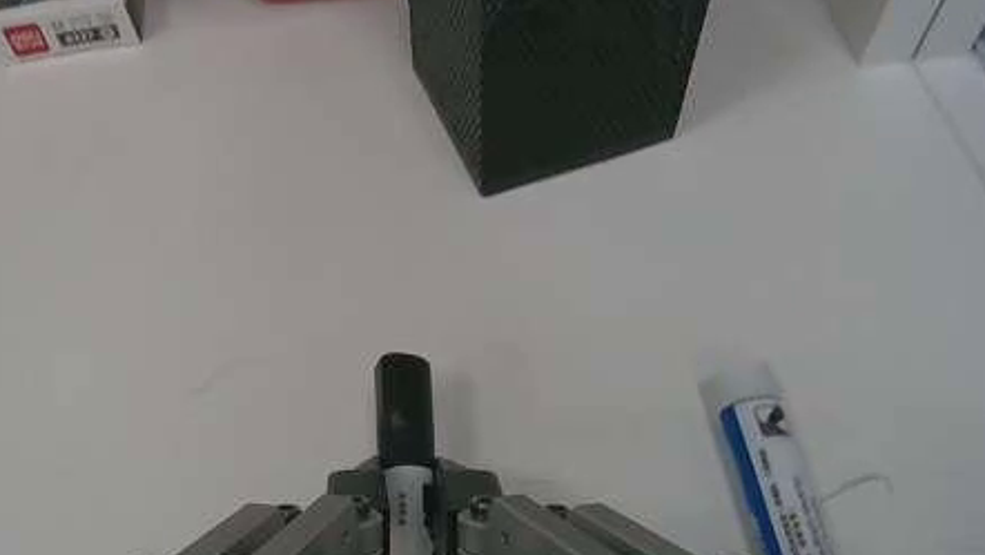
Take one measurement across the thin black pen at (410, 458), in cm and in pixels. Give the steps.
Actual size ≈ 1.3 cm
Endpoints: (377, 458), (433, 458)
Apparent size = 433 - 377 = 56 px
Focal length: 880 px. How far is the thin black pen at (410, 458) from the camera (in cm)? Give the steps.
Distance = focal length × actual size / apparent size = 880 × 1.3 / 56 = 20.4 cm
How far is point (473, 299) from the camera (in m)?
0.272
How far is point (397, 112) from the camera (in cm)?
32.1
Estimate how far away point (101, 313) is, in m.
0.284
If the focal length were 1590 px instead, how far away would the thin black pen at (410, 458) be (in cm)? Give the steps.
Distance = focal length × actual size / apparent size = 1590 × 1.3 / 56 = 36.9 cm
